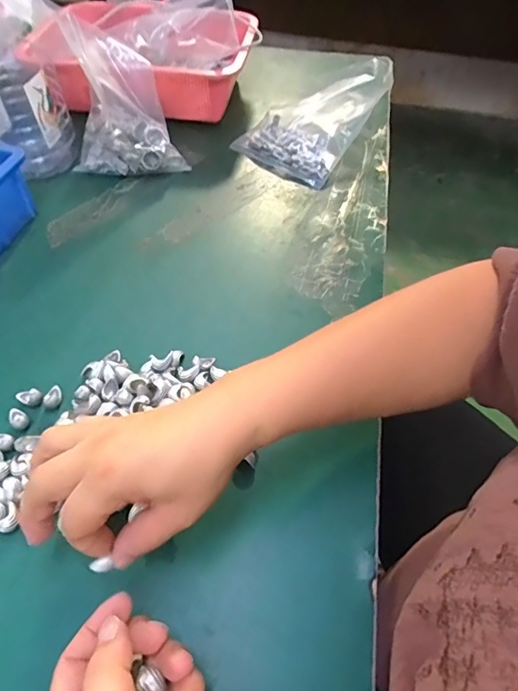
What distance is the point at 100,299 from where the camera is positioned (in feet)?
1.447

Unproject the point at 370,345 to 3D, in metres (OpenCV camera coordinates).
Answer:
(0.069, 0.000, 0.286)

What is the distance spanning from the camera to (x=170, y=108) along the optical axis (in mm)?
606

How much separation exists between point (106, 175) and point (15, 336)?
25.1 cm

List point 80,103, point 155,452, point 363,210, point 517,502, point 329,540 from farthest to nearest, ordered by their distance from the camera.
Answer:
1. point 80,103
2. point 363,210
3. point 329,540
4. point 155,452
5. point 517,502

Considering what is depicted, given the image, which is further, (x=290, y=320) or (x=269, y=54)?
(x=269, y=54)

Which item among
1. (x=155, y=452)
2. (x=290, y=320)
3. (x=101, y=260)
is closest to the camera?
(x=155, y=452)

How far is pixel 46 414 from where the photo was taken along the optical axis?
365 mm

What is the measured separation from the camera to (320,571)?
30.0 centimetres

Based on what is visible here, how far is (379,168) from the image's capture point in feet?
1.910

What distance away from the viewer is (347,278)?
0.460 m

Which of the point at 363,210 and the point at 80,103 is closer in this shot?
the point at 363,210

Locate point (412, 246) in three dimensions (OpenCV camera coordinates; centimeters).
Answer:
(52.4, -34.0, 156.6)

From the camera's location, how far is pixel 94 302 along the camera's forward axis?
438 millimetres

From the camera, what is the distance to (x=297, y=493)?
0.328 metres

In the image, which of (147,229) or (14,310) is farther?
(147,229)

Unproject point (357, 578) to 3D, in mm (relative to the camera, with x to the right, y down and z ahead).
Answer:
(64, 151, 296)

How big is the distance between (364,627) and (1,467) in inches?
10.59

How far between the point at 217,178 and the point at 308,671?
0.503 metres

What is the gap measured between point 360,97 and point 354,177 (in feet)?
0.356

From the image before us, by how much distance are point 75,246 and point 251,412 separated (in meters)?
0.323

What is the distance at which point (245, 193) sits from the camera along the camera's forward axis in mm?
536

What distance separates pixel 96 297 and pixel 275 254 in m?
0.183
